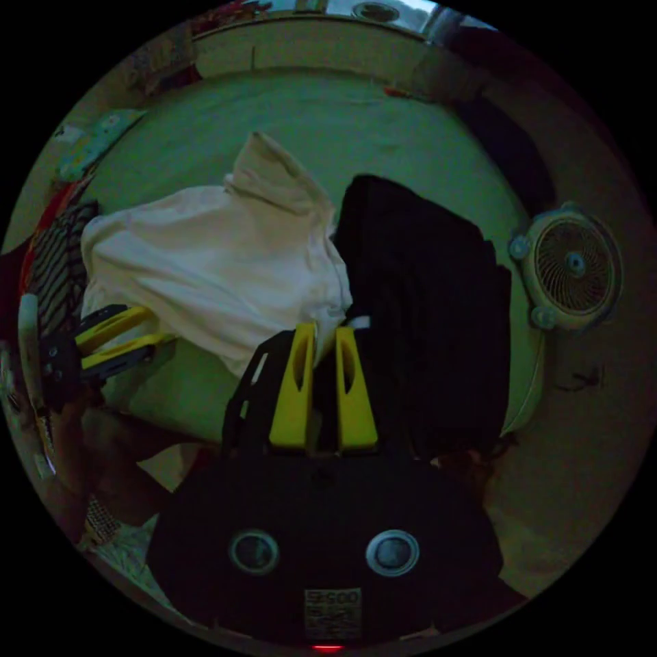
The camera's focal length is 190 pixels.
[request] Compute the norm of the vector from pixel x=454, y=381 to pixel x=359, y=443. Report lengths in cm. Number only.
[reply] 23.6
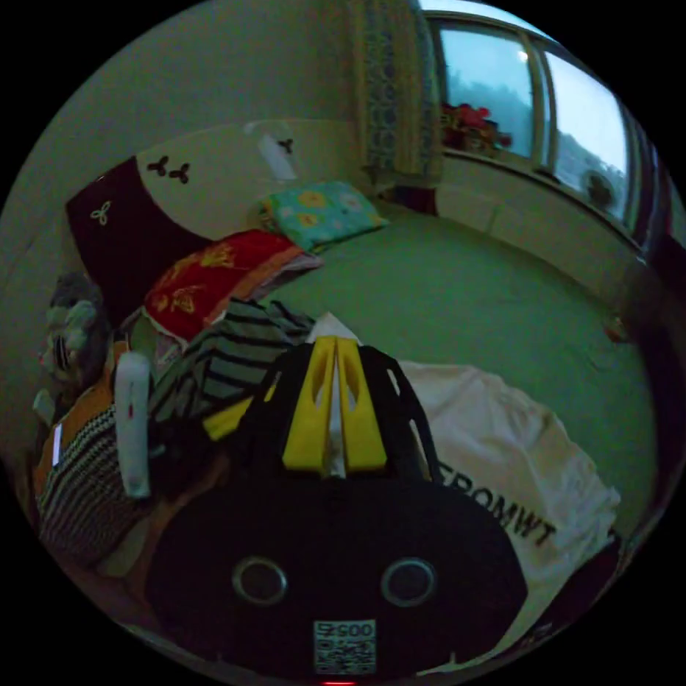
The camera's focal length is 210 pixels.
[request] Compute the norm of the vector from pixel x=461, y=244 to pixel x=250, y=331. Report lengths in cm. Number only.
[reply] 117.6
